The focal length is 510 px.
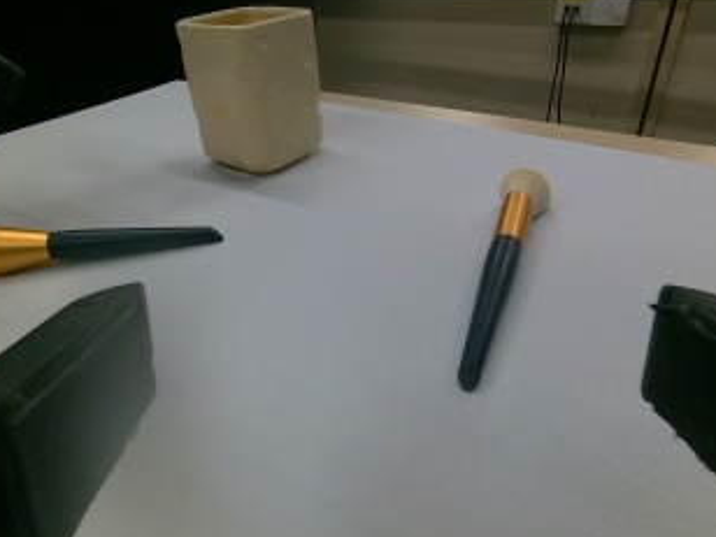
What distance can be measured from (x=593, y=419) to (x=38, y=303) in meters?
0.273

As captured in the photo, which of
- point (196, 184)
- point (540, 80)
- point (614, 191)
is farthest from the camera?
point (540, 80)

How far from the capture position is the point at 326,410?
19.9 cm

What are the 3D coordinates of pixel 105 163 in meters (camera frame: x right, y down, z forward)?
(-0.220, -0.091, 0.434)

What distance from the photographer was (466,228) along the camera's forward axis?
1.018 ft

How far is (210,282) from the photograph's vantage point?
0.275 metres

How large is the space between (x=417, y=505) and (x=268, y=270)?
0.513ft

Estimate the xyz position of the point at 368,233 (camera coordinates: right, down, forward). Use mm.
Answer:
(6, -21, 311)

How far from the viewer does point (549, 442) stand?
0.595 feet

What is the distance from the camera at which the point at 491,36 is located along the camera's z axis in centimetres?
141.8

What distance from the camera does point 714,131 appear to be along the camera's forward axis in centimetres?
128.7

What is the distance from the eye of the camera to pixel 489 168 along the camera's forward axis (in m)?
0.383

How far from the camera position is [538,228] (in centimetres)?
30.6

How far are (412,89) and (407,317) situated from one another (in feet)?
4.924

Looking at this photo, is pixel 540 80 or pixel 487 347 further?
pixel 540 80

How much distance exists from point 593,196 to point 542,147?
9.2 centimetres

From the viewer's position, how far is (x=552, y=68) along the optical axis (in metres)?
1.387

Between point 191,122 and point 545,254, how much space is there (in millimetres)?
390

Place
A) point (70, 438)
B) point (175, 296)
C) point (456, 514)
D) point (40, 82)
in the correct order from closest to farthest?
1. point (70, 438)
2. point (456, 514)
3. point (175, 296)
4. point (40, 82)

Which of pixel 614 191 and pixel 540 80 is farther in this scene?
pixel 540 80

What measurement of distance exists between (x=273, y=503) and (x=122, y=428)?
0.342ft

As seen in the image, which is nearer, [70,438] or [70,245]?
[70,438]

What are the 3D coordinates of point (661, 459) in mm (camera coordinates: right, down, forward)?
(104, 65, 174)
